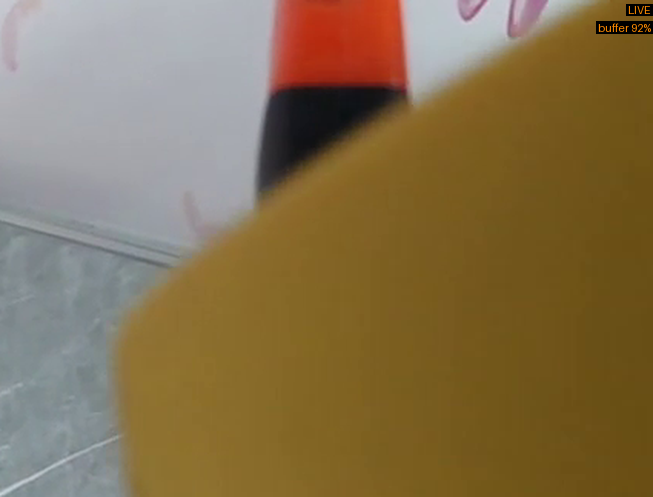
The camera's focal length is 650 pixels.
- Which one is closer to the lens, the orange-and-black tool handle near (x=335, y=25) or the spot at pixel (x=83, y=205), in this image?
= orange-and-black tool handle near (x=335, y=25)
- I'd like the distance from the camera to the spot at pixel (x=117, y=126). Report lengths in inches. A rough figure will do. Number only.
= 20
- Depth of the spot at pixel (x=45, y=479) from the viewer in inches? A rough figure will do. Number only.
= 14
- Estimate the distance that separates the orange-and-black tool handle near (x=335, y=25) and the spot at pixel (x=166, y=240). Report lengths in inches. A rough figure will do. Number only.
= 21
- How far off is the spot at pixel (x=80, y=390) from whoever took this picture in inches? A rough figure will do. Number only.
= 16
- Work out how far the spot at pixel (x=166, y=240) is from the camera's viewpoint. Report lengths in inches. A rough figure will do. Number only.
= 23
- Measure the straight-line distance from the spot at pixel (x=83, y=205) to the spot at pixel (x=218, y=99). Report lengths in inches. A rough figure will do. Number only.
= 7
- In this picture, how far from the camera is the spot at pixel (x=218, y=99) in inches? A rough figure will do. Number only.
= 19
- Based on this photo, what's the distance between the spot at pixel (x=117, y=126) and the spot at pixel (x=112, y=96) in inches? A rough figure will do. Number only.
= 1
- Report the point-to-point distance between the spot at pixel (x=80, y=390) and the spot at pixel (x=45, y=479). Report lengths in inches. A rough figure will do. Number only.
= 3
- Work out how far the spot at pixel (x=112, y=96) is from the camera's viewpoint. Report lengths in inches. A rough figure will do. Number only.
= 19
